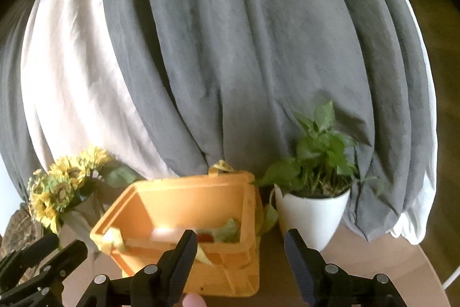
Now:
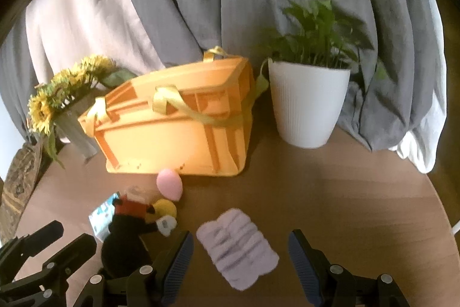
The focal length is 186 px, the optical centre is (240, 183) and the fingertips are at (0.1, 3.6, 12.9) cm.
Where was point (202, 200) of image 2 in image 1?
out of view
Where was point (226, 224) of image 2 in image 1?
out of view
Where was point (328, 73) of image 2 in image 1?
[331, 202]
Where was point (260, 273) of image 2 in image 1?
out of view
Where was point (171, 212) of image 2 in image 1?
out of view
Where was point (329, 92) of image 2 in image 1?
[331, 212]
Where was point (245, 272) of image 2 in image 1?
out of view
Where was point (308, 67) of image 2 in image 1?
[313, 200]
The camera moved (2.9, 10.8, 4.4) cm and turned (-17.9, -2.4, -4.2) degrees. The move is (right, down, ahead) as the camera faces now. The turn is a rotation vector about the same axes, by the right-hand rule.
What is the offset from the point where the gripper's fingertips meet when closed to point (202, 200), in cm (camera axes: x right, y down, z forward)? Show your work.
Match in image 1: out of view, so can't triangulate
Depth ≈ 26.1 cm
Right of the camera ≈ -5.5 cm
Down from the camera ≈ 2.4 cm
Offset = (right, down, depth) - fingertips = (-5.5, 2.4, 26.1) - (0.1, 3.6, 12.9) = (-5.6, -1.2, 13.2) cm
If I closed now, would that point be between the fingertips? no
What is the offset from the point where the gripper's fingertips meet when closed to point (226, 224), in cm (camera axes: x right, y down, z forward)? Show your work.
Match in image 1: out of view, so can't triangulate
Depth ≈ 18.1 cm
Right of the camera = (x - centre x) · depth / focal length = (226 - 240) · 18.1 / 186 = -1.4 cm
Down from the camera = (y - centre y) · depth / focal length = (224 - 183) · 18.1 / 186 = 4.0 cm
Offset = (right, down, depth) - fingertips = (-1.4, 4.0, 18.1) - (0.1, 3.6, 12.9) = (-1.5, 0.4, 5.2) cm
If I closed now, would that point be between the fingertips? no
